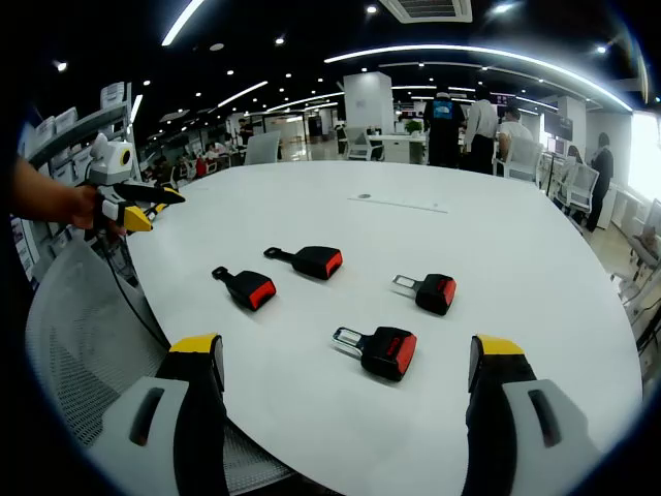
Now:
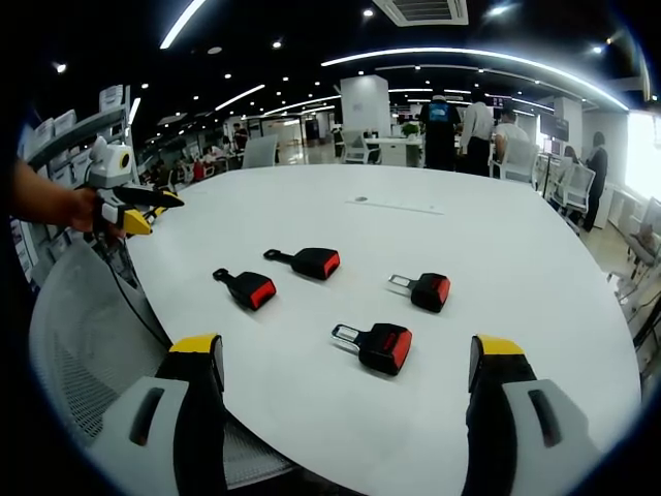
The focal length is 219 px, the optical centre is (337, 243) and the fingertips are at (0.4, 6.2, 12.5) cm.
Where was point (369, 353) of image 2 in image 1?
[372, 358]
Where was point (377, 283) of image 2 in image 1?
[380, 284]
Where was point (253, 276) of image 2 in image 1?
[252, 275]
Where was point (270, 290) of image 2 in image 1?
[269, 290]
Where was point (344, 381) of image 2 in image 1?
[344, 384]
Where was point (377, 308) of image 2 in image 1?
[380, 310]
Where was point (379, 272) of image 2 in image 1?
[383, 271]
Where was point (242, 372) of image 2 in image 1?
[241, 373]
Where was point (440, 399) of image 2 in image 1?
[444, 405]
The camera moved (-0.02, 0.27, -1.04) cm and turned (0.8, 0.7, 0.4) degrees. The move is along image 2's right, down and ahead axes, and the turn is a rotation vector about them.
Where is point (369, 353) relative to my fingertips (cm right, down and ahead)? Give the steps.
Same point in image 1: (372, 358)
Lens distortion: too large to triangulate
Estimated depth ≈ 19.9 cm
Right of the camera ≈ 3.2 cm
Down from the camera ≈ 11.0 cm
Offset = (right, down, depth) - fingertips = (3.2, 11.0, 19.9) - (0.4, 6.2, 12.5) = (2.8, 4.8, 7.4) cm
Would closing now pinch that exact spot? no
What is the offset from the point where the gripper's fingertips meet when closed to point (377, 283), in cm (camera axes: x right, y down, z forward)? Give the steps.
Same point in image 1: (380, 284)
Lens distortion: small
Without the rotation = (380, 284) rotated by (-0.8, -0.7, -0.4) degrees = (378, 287)
Disparity in y = 287 - 283 = 4 px, too small to triangulate
Estimated depth ≈ 32.9 cm
Right of the camera ≈ 6.2 cm
Down from the camera ≈ 6.1 cm
Offset = (right, down, depth) - fingertips = (6.2, 6.1, 32.9) - (0.4, 6.2, 12.5) = (5.8, -0.1, 20.4) cm
Would closing now pinch that exact spot? no
